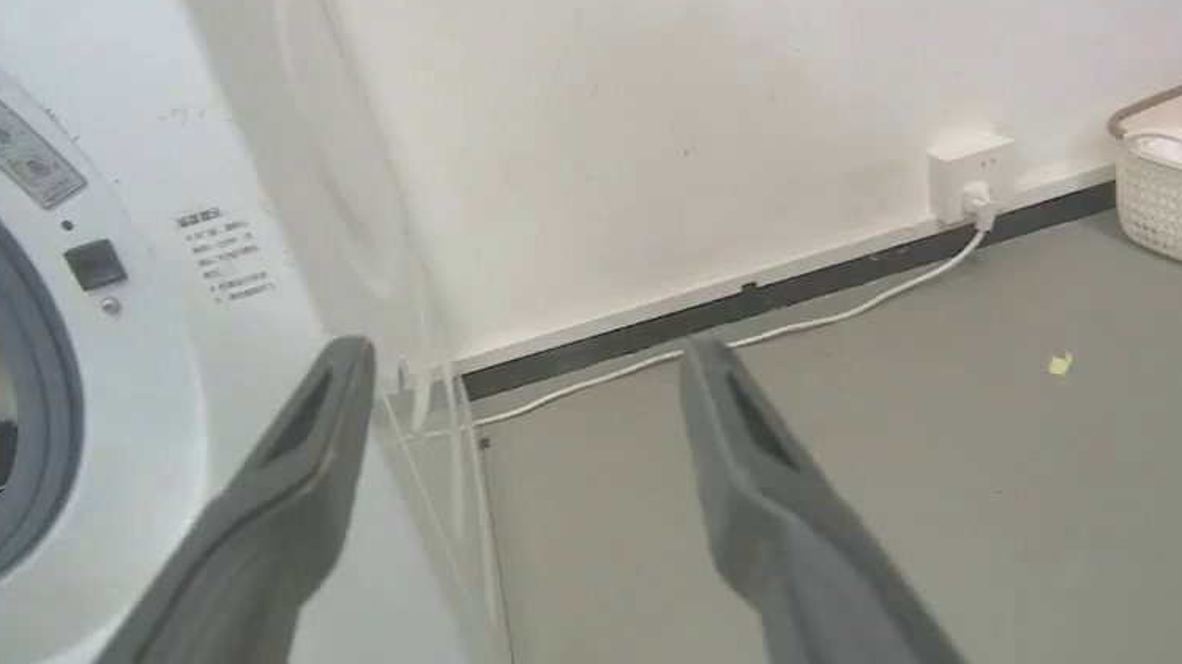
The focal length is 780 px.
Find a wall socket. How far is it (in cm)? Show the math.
Pixel: (976, 155)
Opposite edges: (928, 178), (1012, 178)
Size in pixels = 1012 - 928 = 84 px
True size ≈ 10.4 cm
Depth = focal length * true size / size in pixels = 780 * 10.4 / 84 = 96.6 cm
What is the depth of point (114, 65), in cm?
31.5
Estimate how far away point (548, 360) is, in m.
1.020
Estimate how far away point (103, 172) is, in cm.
33.4
